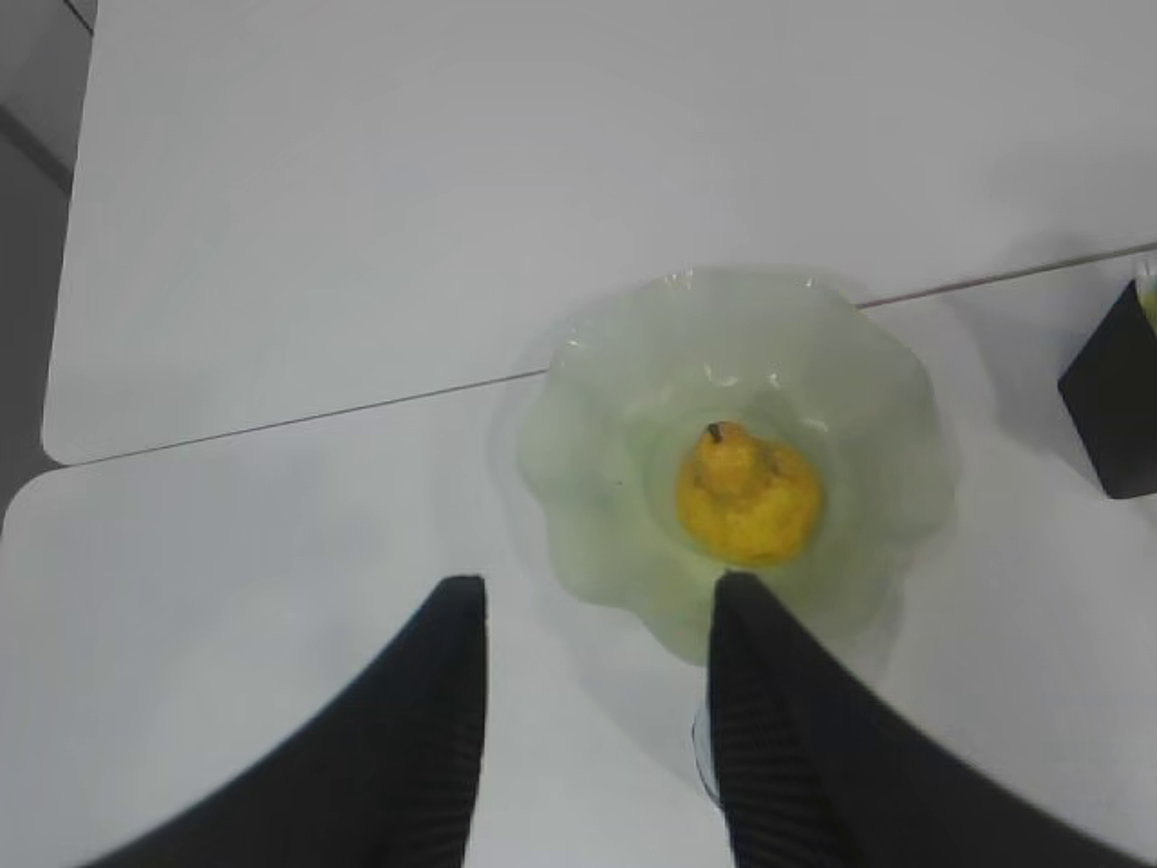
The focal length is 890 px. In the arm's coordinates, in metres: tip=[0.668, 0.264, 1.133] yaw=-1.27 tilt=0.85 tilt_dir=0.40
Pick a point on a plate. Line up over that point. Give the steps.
Plate: at (868, 380)
Where the gripper would land: (670, 807)
Offset right in the picture ≈ 0.117 m
Offset up in the picture ≈ 0.209 m
Picture right, in the arm's axes = (cos(yaw), sin(yaw)) = (cos(-1.27), sin(-1.27)) = (0.296, -0.955)
Picture up, in the arm's axes = (-sin(yaw), cos(yaw)) = (0.955, 0.296)
Move = offset right * picture right + offset up * picture up = 0.117 * (0.296, -0.955) + 0.209 * (0.955, 0.296) = (0.234, -0.050) m
New position = tip + move = (0.668, 0.264) + (0.234, -0.050) = (0.902, 0.214) m
Distance to move = sqrt(0.234^2 + (-0.050)^2) = 0.239 m
Already lined up (within 0.02 m)? 0.239 >= 0.02, so no
